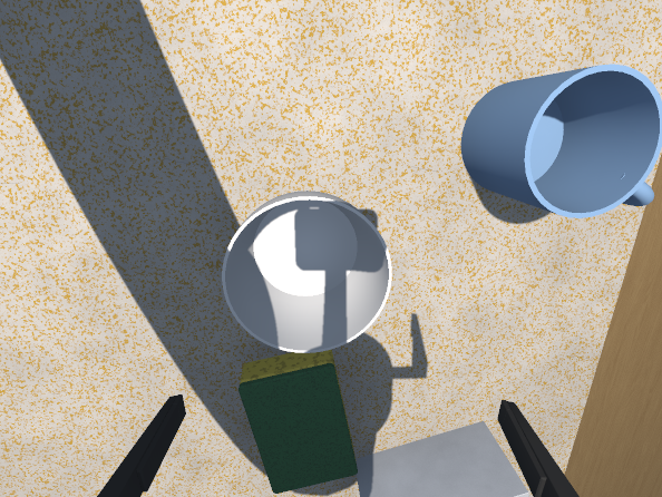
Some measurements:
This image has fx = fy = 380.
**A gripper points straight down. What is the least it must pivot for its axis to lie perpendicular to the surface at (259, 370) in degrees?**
89

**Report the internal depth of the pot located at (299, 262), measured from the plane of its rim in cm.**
5.9

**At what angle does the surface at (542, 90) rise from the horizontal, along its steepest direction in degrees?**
90

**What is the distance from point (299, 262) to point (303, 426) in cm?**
13.1

